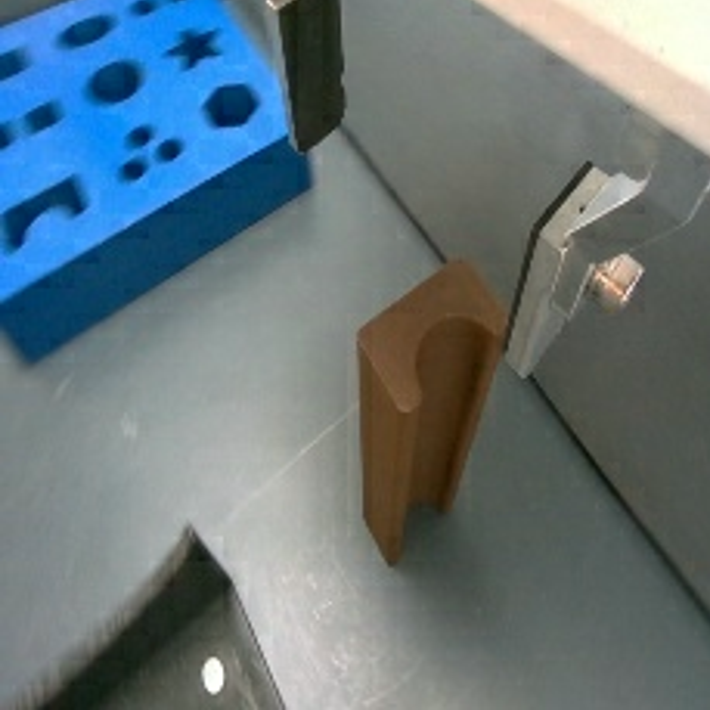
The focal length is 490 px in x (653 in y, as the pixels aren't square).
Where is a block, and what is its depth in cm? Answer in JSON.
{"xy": [141, 128], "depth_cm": 36.1}
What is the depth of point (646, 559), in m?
0.282
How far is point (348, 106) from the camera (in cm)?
42.5
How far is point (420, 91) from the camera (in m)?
0.381
